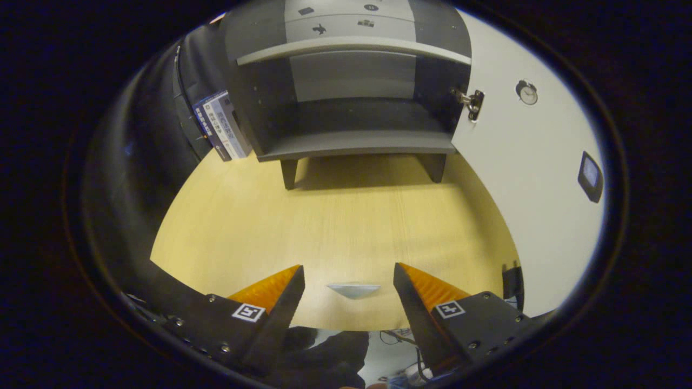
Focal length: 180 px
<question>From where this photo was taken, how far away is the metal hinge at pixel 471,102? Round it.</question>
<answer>17 cm</answer>
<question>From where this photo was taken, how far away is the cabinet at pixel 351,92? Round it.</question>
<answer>42 cm</answer>
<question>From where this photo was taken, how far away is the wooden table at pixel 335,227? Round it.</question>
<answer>30 cm</answer>
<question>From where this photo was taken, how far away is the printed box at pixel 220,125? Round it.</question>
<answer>34 cm</answer>
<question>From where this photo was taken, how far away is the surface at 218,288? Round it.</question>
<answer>23 cm</answer>
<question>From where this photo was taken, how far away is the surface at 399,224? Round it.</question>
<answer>29 cm</answer>
